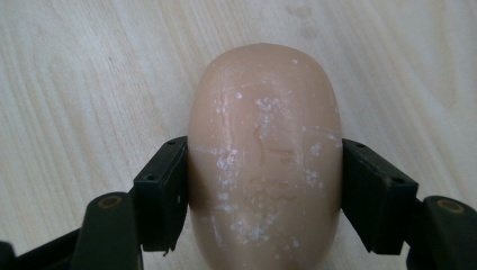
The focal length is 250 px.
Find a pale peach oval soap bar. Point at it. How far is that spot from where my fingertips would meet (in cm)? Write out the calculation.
Where the fingertips would meet: at (257, 149), depth: about 11.2 cm
Pale peach oval soap bar: at (266, 151), depth: about 6.9 cm
Forward = object depth - fingertip depth = 6.9 - 11.2 = -4.3 cm
Right of the fingertips: about -0.1 cm
Down from the fingertips: about -0.2 cm
Total distance = sqrt(forward^2 + right^2 + down^2) = sqrt((-4.3)^2 + (-0.1)^2 + (-0.2)^2) = 4.3 cm
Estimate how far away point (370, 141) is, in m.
0.118
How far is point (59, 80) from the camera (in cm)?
11.4
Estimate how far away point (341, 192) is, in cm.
8.3
